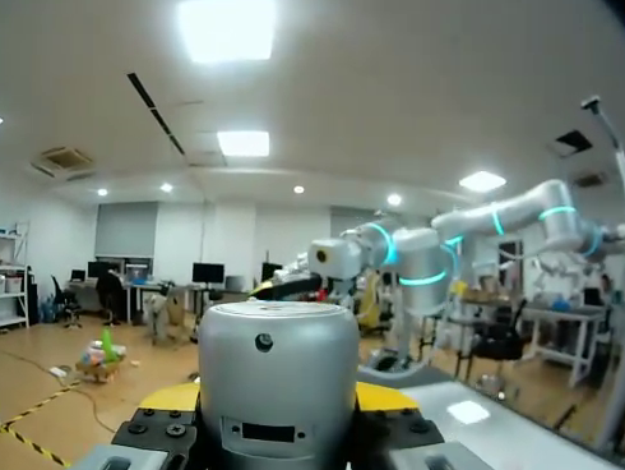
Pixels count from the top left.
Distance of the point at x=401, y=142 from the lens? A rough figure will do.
Close to 305 centimetres.
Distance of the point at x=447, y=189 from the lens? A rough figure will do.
Close to 442 centimetres.
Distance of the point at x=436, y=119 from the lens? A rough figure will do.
Close to 246 centimetres.
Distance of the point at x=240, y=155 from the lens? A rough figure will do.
Close to 347 centimetres.
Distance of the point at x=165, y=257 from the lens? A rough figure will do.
Close to 443 centimetres.
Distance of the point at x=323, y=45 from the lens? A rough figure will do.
Close to 165 centimetres.
